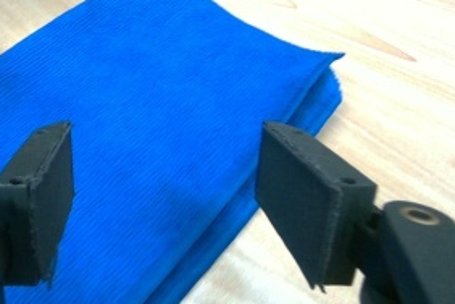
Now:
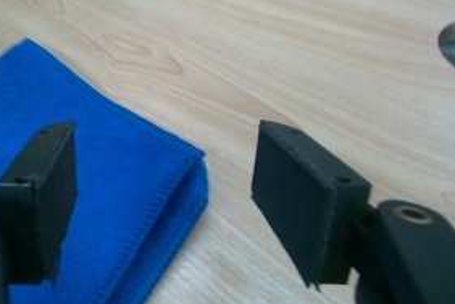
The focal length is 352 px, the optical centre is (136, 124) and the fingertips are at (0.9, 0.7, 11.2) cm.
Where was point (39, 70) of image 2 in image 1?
out of view
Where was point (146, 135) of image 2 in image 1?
[274, 45]
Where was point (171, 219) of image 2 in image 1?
[309, 109]
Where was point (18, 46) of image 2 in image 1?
out of view
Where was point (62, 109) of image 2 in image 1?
[190, 20]
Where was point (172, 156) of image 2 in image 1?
[304, 61]
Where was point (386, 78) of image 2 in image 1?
out of view
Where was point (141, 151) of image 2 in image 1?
[270, 57]
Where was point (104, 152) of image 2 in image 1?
[235, 57]
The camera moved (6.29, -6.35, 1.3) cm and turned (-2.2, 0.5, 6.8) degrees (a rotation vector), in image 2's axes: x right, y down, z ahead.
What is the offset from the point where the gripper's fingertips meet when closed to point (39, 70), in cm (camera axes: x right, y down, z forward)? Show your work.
Match in image 1: out of view, so can't triangulate
Estimated depth ~ 20.2 cm
Right of the camera = (x - centre x) * depth / focal length = (39 - 136) * 20.2 / 352 = -5.6 cm
Down from the camera = (y - centre y) * depth / focal length = (70 - 124) * 20.2 / 352 = -3.1 cm
Offset = (right, down, depth) - fingertips = (-5.6, -3.1, 20.2) - (0.9, 0.7, 11.2) = (-6.5, -3.8, 9.0) cm
Between the fingers? no
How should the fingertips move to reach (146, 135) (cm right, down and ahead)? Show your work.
Match in image 1: (274, 45)
Lens distortion: small
With the camera's turn undone = (274, 45) rotated by (2.2, -0.5, -6.8) degrees = (261, 15)
Disparity in y = 15 - 135 = -120 px
Pixels from centre = 15 - 124 = -109 px
Depth = (focal length * move down - pixels from centre * move ahead) / disparity = (352 * (-6.35) - (-109) * 1.3) / (-120) = (-2235.2 - (-141.7)) / (-120) = -2093.5 / (-120) = 17.4 cm
Right of the camera = (x - centre x) * depth / focal length = (146 - 136) * 17.4 / 352 = 0.5 cm
Down from the camera = (y - centre y) * depth / focal length = (135 - 124) * 17.4 / 352 = 0.5 cm
Offset = (right, down, depth) - fingertips = (0.5, 0.5, 17.4) - (0.9, 0.7, 11.2) = (-0.4, -0.2, 6.2) cm
Between the fingers? no
